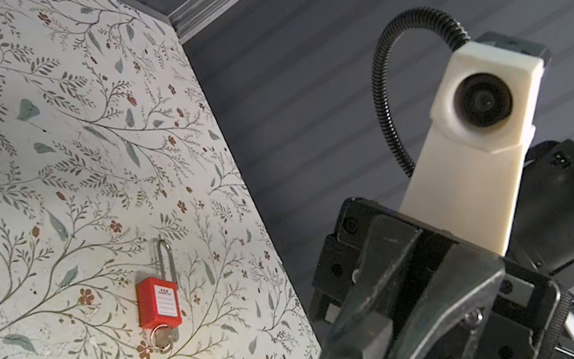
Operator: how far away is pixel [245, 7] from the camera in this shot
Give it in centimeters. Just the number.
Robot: 87
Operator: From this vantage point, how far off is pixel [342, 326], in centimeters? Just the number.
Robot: 13
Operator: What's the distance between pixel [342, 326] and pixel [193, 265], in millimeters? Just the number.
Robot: 471
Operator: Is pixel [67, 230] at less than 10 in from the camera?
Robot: No.
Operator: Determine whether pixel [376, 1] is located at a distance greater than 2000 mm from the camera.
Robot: No.
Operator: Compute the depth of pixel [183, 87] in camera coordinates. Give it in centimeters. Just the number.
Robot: 78
